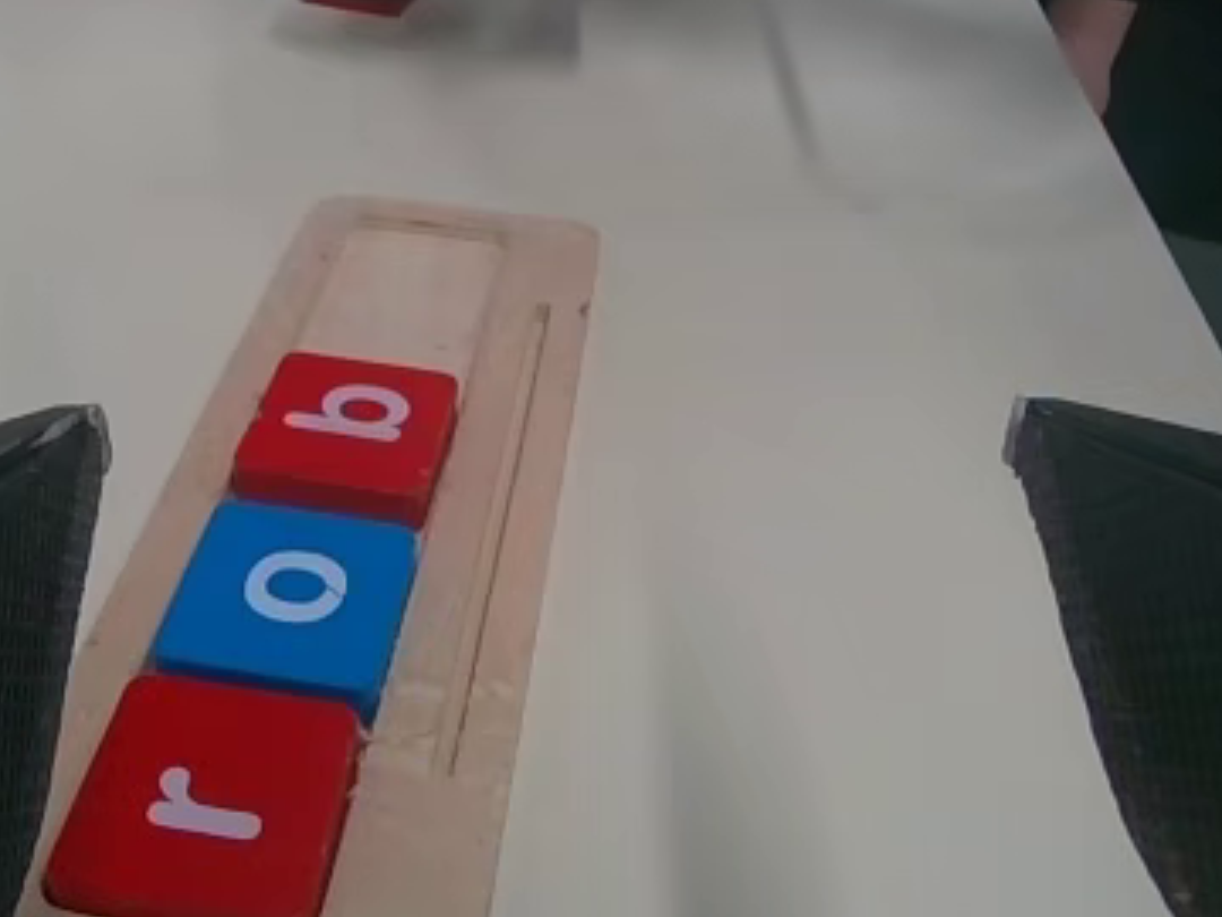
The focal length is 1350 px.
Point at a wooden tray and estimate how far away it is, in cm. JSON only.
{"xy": [473, 297], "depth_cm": 24.0}
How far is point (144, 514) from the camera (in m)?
0.20
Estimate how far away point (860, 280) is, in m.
0.26
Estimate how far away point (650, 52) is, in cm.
34.1
